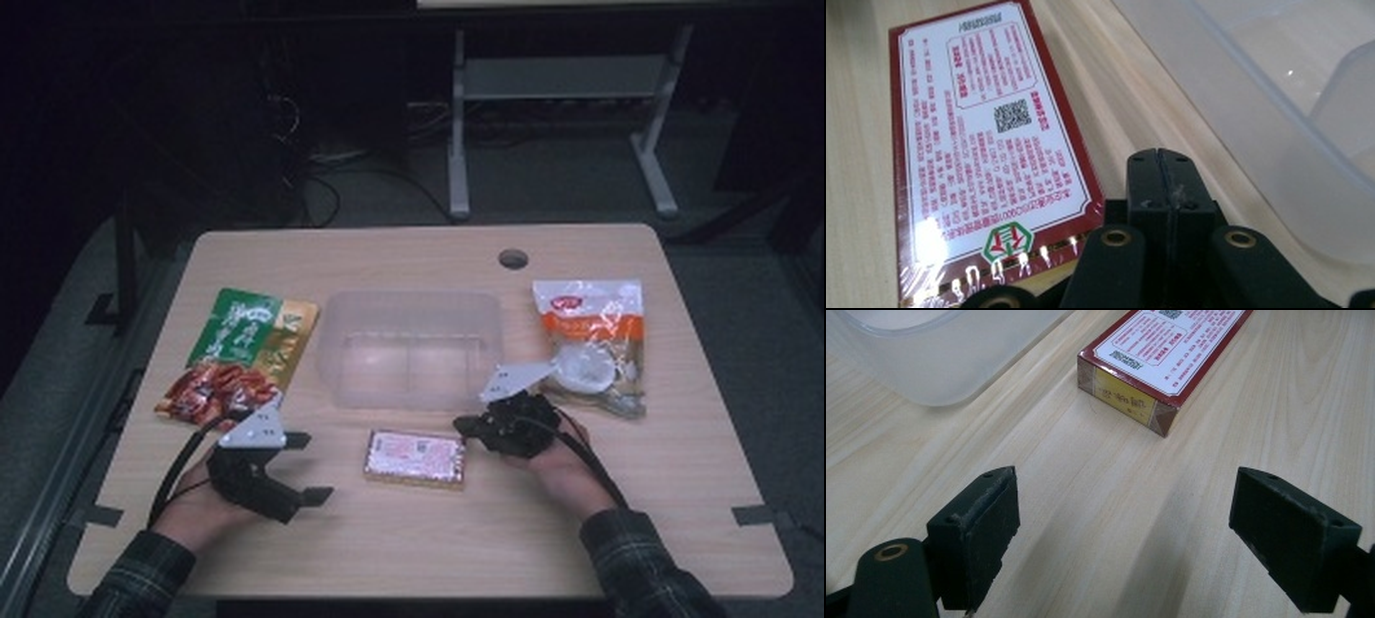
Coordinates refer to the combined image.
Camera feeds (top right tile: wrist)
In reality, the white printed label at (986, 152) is 1.9 in wide.
